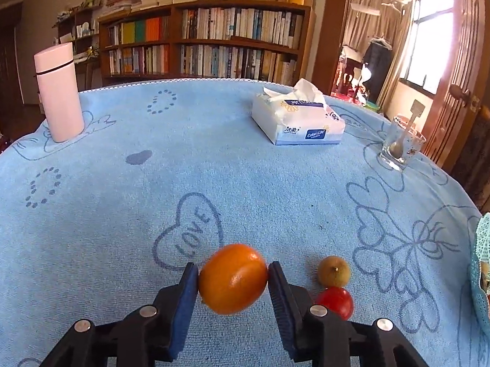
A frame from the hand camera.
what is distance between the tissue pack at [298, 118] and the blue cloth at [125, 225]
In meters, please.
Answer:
0.247
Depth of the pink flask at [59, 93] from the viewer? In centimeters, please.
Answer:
22.4
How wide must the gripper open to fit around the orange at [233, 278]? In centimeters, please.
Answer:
4.0
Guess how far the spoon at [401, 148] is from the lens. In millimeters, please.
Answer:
291
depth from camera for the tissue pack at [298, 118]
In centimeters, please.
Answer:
27.9
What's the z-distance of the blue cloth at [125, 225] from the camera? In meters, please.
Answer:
0.182
